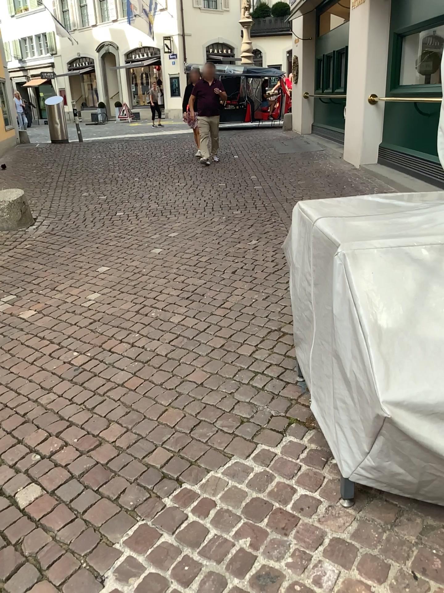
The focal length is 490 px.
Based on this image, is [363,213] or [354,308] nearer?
[354,308]

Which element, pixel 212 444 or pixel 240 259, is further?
pixel 240 259

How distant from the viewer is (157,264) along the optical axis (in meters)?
4.19

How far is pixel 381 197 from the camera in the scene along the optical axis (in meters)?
1.74

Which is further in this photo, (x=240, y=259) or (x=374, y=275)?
(x=240, y=259)

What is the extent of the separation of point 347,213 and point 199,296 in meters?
1.93

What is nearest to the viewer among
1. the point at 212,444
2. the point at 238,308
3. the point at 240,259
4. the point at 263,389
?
the point at 212,444

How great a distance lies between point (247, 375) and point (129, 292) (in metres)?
1.50

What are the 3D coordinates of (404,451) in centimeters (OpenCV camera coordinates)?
(54, 47, 144)

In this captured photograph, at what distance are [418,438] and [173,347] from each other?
5.84 ft

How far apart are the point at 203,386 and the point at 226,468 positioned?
0.60 m

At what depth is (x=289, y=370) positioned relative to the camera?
2.53 meters

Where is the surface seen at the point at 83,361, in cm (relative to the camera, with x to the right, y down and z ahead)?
(-80, 42, 287)

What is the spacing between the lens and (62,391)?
261cm

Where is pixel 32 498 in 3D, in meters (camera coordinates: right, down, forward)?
(-0.74, 0.82, 1.93)

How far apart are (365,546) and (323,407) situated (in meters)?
0.48

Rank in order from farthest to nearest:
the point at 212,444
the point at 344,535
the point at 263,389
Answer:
the point at 263,389, the point at 212,444, the point at 344,535

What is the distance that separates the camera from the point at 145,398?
8.09 feet

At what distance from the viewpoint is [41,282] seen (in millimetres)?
4172

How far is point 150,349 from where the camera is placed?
290 cm

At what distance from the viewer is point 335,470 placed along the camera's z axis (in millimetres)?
1856

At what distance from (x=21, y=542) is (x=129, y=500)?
1.30 ft

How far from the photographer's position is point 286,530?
1.65 meters
